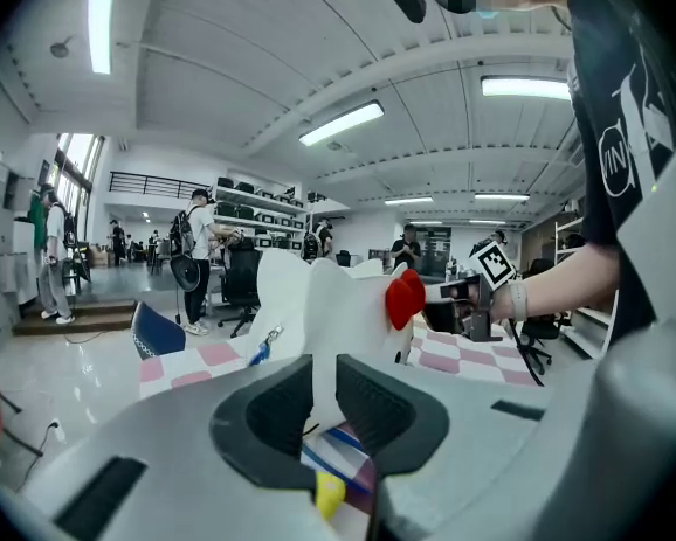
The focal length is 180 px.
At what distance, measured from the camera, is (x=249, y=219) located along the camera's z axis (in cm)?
264.1

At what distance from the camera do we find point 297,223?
358.0 cm

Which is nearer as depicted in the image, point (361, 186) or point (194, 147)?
point (194, 147)

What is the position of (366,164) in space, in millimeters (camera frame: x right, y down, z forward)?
(634, -2267, 3428)

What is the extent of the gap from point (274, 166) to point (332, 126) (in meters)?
2.268

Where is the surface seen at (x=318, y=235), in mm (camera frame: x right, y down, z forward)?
(-326, -600, 2957)

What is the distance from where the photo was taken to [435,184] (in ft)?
12.923

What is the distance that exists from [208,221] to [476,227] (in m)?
7.057

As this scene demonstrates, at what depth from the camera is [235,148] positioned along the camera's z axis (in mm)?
2594

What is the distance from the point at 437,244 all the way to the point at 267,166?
5.671 m

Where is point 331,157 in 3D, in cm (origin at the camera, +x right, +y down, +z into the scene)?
(-10.5, -231.0, 322.8)

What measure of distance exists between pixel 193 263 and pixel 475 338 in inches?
93.12

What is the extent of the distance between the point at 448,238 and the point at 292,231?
16.674 ft

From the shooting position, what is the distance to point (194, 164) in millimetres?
5720

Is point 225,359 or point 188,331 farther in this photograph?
point 188,331

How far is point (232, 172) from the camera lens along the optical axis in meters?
7.361

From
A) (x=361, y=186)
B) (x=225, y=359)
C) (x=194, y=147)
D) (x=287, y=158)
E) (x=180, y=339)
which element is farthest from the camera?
(x=361, y=186)

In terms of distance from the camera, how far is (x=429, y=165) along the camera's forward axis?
3002 mm

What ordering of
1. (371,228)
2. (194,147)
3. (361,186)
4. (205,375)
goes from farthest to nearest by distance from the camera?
(371,228) → (361,186) → (194,147) → (205,375)

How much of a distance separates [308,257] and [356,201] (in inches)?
124.89

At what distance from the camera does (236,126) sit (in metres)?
2.067

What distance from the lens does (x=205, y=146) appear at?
2.161m

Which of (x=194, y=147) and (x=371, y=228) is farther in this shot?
(x=371, y=228)
